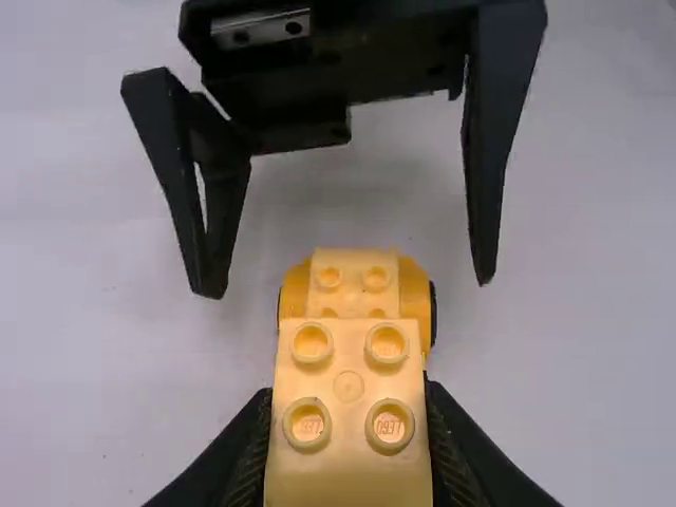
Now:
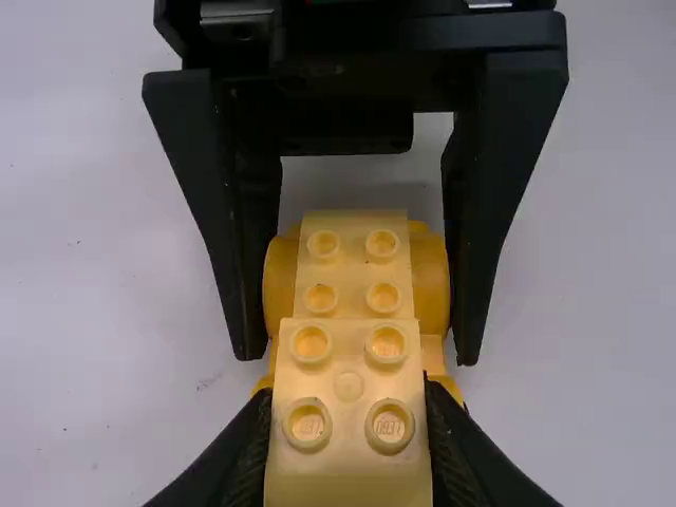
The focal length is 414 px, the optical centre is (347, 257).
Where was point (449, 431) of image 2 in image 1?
on the gripper
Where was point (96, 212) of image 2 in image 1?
[135, 258]
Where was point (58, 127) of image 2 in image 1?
[100, 180]
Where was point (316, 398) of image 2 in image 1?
moved
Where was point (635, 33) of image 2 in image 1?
[607, 101]
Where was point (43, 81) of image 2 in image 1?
[87, 138]
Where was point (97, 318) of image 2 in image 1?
[137, 353]
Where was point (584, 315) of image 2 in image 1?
[559, 355]
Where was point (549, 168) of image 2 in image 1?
[531, 223]
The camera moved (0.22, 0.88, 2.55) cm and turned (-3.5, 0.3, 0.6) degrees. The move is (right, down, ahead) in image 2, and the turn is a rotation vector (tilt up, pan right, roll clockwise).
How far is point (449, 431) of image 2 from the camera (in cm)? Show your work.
In image 1: it moves with the camera, so can't triangulate
Depth by eye ≈ 7.0 cm
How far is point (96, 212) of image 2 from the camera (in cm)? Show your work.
In image 1: (135, 258)
Lens distortion: small
Corrected for the turn = (135, 258) rotated by (3.5, -0.3, -0.6) degrees = (132, 235)
Disparity in x = 132 − 96 = 36 px
Pixels from centre = 132 − 347 = -215 px
Depth = (focal length × move right − pixels from centre × move ahead) / disparity = (414 × 0.22 − (-215) × 2.55) / 36 = (91.08 − (-548.25)) / 36 = 639.33 / 36 = 17.8 cm
